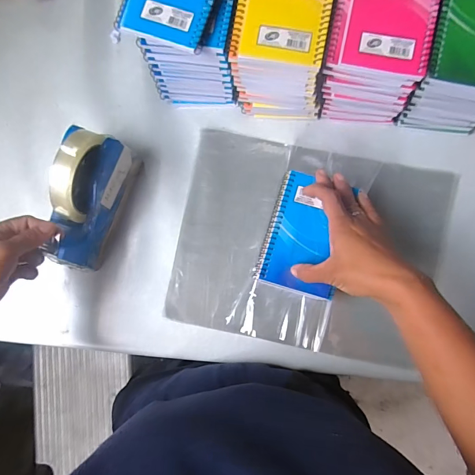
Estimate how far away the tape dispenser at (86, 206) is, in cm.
40.4
